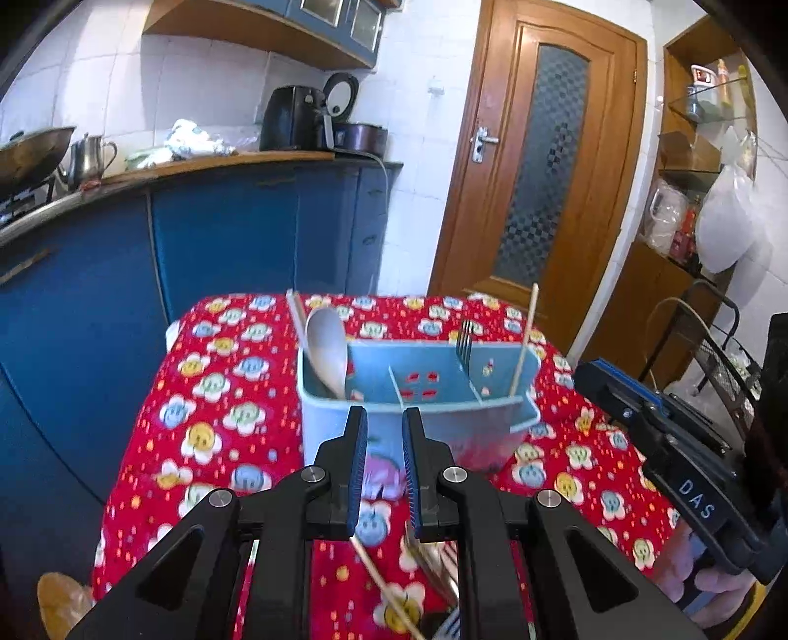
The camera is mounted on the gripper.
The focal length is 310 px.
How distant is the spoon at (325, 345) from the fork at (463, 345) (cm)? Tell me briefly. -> Looks like 9.9 cm.
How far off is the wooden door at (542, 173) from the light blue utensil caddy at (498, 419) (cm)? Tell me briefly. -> Roughly 138.0 cm.
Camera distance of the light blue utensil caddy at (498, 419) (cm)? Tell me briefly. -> Roughly 19.4 cm from the viewpoint.
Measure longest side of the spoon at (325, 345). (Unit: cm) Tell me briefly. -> It measures roughly 5.4 cm.
